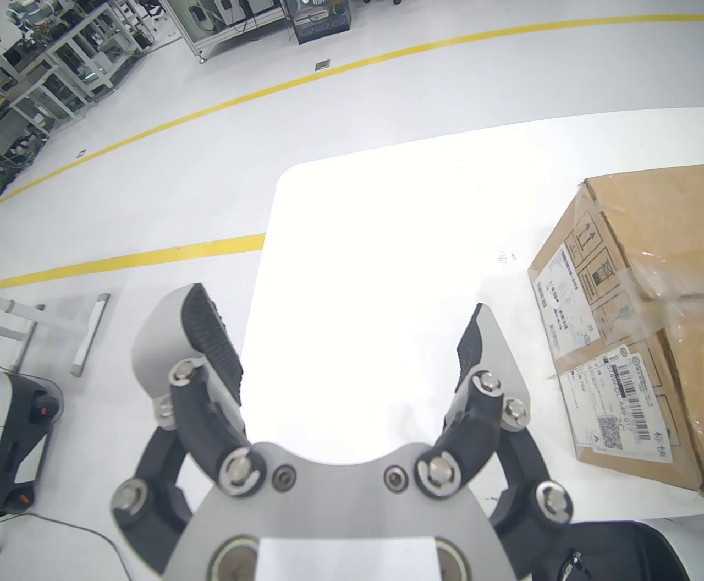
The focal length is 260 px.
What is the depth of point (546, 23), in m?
1.496
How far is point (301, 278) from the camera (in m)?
0.449
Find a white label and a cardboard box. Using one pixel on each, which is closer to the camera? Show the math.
White label: pixel (568, 317), depth ≈ 26.4 cm
Cardboard box: pixel (617, 277), depth ≈ 18.9 cm
Compare the depths: 18.9 < 26.4
Answer: cardboard box
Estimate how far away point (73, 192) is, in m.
2.207
